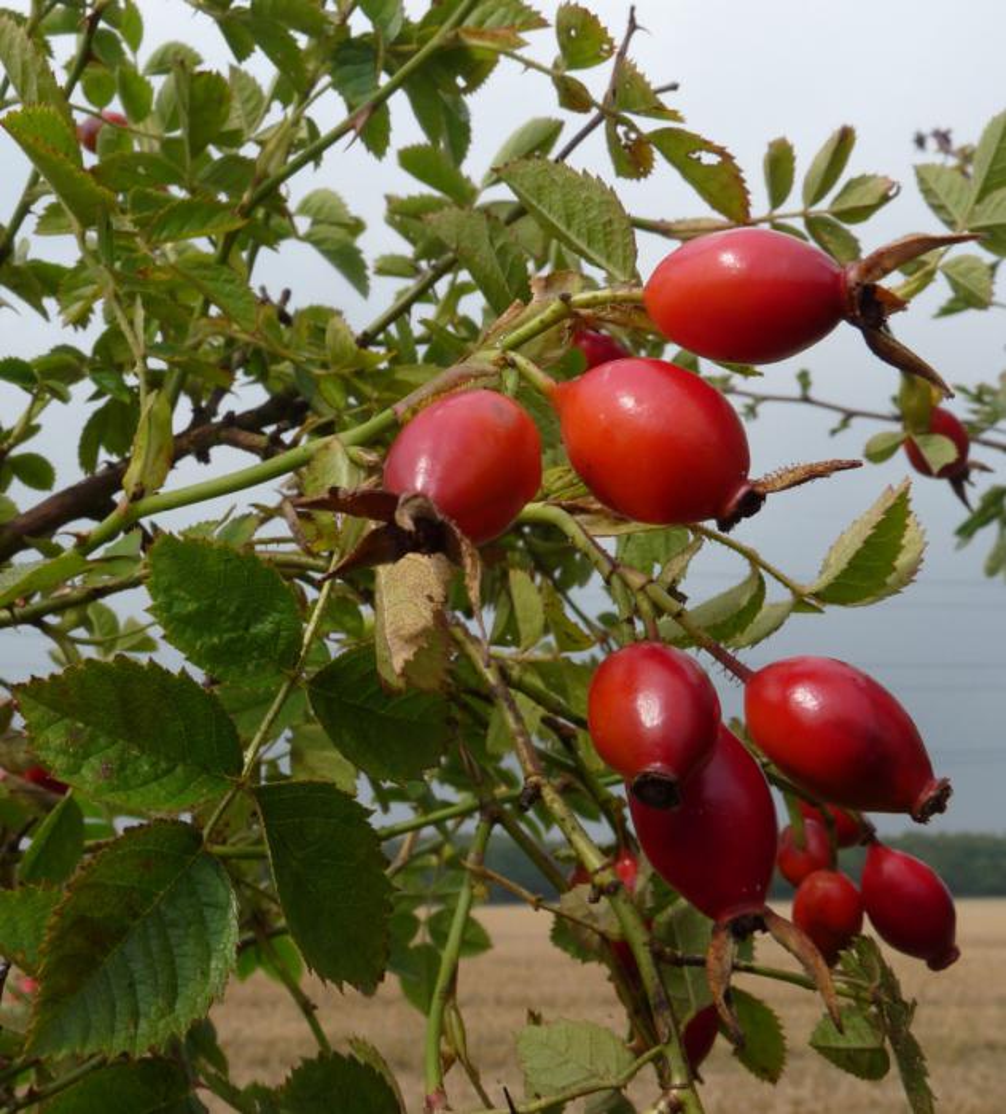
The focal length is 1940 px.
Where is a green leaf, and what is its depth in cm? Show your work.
Position in the image: (136, 946)
Edge pixels: (66, 1054), (201, 833)
Size in pixels = sqrt((201 - 66)**2 + (1054 - 833)**2) = 259 px
True size ~ 2.6 cm
Distance from the camera = focal length * true size / size in pixels = 1940 * 2.6 / 259 = 19.5 cm
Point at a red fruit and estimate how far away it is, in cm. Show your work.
Position in the image: (747, 295)
Edge pixels: (645, 298), (846, 295)
Size in pixels = sqrt((846 - 645)**2 + (298 - 295)**2) = 201 px
True size ~ 2.0 cm
Distance from the camera = focal length * true size / size in pixels = 1940 * 2.0 / 201 = 19.3 cm
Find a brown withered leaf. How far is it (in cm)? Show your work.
Position in the image: (413, 621)
Edge pixels: (411, 686), (414, 554)
Size in pixels = sqrt((414 - 411)**2 + (686 - 554)**2) = 132 px
True size ~ 1.2 cm
Distance from the camera = focal length * true size / size in pixels = 1940 * 1.2 / 132 = 17.6 cm
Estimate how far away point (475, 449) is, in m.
0.182
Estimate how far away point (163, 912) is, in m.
0.198
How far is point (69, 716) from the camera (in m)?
0.200
